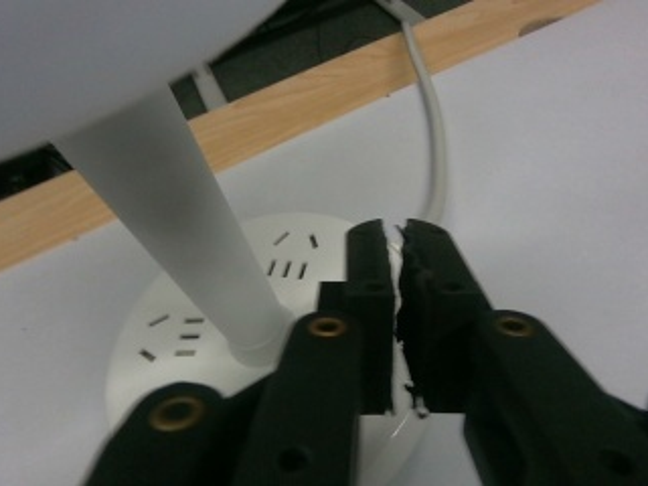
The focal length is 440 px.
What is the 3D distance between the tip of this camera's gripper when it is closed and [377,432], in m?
0.045

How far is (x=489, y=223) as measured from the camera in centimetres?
20.0

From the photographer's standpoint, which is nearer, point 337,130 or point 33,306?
point 33,306

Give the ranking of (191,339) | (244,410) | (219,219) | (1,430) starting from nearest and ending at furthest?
(244,410), (219,219), (191,339), (1,430)

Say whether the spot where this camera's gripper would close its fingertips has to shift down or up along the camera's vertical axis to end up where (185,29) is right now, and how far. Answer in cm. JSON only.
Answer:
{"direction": "up", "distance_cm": 2.8}

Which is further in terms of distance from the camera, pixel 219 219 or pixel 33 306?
pixel 33 306

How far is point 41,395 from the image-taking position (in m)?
0.192

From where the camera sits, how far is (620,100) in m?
0.233

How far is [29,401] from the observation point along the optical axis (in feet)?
0.628

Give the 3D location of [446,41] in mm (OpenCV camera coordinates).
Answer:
(94, -155, 329)

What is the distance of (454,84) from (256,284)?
8.16 inches

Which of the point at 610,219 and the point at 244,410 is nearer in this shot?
the point at 244,410

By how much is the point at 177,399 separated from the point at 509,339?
1.94 inches

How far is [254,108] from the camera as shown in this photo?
0.331 meters

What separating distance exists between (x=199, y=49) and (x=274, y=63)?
1.664 metres

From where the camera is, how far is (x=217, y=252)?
108 millimetres

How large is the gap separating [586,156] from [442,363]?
0.191 metres

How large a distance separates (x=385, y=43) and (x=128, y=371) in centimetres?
30.6

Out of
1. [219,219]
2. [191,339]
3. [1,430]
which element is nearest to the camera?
[219,219]

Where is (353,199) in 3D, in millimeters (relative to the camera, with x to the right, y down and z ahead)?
(15, -22, 225)

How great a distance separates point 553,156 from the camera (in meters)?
0.217

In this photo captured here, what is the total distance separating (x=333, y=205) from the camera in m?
0.226

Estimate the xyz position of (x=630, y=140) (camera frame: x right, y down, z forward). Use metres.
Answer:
(0.157, -0.052, 0.214)

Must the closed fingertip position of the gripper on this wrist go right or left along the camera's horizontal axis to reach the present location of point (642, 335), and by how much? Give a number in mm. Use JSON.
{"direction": "right", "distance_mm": 101}

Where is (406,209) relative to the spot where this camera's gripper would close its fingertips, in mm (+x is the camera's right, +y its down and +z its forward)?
(23, -23, 103)

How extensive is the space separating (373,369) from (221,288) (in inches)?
2.17

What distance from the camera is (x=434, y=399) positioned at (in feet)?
0.249
